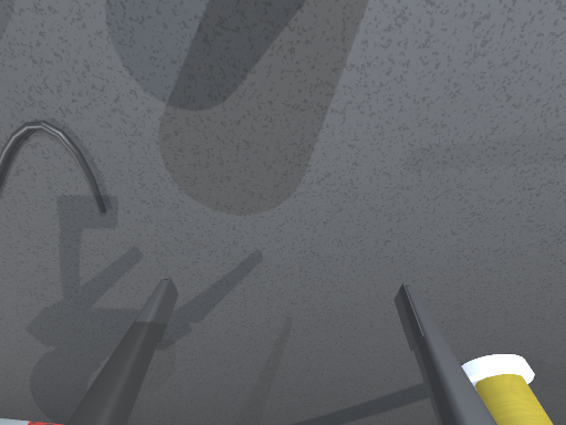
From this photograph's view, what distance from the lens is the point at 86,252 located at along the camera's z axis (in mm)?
250

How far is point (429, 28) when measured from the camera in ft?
0.450

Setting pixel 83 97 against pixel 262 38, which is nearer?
pixel 262 38

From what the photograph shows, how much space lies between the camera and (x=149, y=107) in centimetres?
16.5

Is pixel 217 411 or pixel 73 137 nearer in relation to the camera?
pixel 73 137

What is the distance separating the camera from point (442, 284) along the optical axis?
0.884 ft

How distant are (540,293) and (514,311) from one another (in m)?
0.035

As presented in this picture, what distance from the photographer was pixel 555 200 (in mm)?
203

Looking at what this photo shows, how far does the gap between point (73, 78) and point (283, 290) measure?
242 millimetres

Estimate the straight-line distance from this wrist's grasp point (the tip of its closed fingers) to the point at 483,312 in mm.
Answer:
301

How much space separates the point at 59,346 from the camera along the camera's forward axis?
0.373 metres

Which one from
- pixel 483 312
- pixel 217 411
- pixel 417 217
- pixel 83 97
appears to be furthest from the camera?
pixel 217 411

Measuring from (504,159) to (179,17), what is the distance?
22.5 cm

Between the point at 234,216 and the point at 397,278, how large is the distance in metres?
0.176

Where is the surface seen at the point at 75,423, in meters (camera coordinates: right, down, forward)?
(-0.062, 0.063, 0.078)

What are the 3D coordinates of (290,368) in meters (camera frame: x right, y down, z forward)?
(0.011, 0.241, 0.402)

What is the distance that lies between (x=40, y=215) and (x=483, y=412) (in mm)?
311

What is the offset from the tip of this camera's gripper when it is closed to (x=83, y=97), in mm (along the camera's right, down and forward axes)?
(-126, -108, 39)

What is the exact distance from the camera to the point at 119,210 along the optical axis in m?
0.217

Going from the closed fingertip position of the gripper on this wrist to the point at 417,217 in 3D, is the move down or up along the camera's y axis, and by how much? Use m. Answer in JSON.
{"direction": "up", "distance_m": 0.032}

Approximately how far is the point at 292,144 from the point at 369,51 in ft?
0.226

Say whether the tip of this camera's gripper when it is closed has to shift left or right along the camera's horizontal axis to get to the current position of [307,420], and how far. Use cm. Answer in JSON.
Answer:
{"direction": "right", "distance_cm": 5.3}

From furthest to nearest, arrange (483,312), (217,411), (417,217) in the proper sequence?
(217,411), (483,312), (417,217)

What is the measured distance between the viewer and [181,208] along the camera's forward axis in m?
0.214

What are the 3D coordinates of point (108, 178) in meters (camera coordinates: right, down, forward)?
(-0.133, -0.026, 0.198)

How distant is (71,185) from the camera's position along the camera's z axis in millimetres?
202
